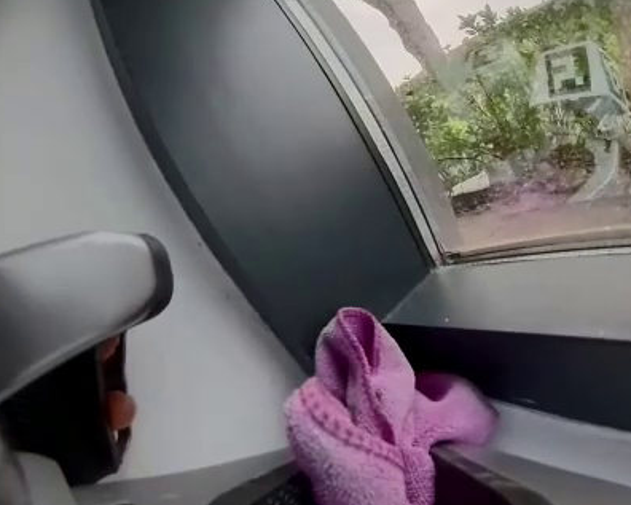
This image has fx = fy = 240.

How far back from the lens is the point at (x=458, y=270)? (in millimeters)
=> 145 millimetres
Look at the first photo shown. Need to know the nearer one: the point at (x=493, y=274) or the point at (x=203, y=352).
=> the point at (x=493, y=274)
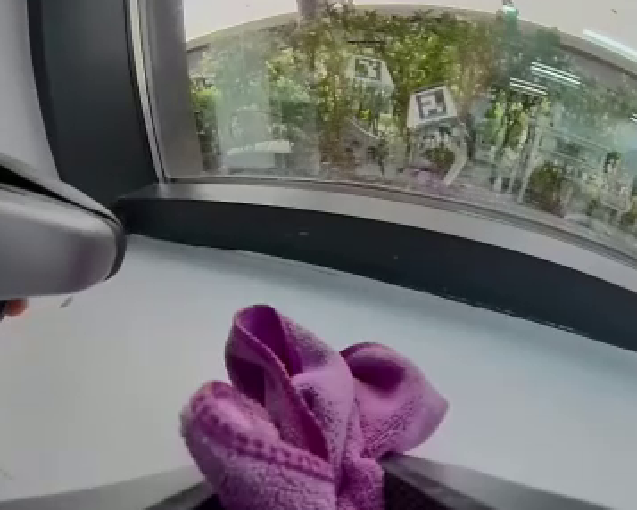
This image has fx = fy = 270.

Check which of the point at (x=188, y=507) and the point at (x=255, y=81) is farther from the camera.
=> the point at (x=255, y=81)
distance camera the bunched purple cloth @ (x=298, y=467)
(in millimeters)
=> 58 millimetres
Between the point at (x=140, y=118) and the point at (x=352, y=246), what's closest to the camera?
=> the point at (x=352, y=246)
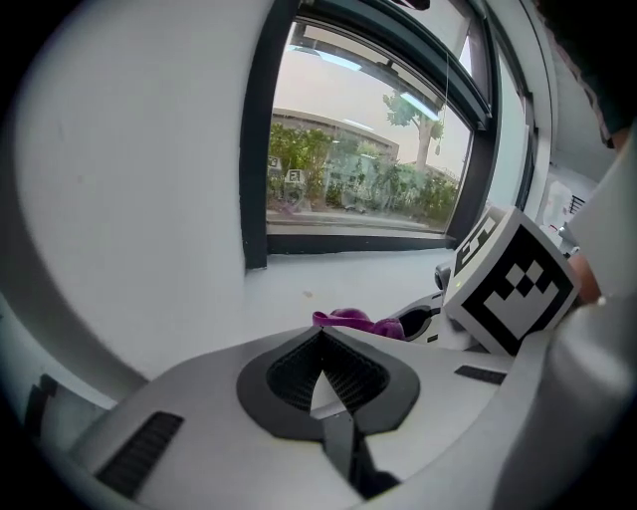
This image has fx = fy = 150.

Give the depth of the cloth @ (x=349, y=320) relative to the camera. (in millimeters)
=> 136 millimetres
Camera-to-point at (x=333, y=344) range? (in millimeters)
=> 86 millimetres
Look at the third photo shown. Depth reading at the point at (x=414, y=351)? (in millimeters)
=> 64 millimetres
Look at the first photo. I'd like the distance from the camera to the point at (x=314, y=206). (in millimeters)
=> 138 millimetres
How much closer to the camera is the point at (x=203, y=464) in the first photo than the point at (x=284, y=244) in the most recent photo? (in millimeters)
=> 212 millimetres
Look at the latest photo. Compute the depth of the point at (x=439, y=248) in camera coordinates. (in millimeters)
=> 559 millimetres
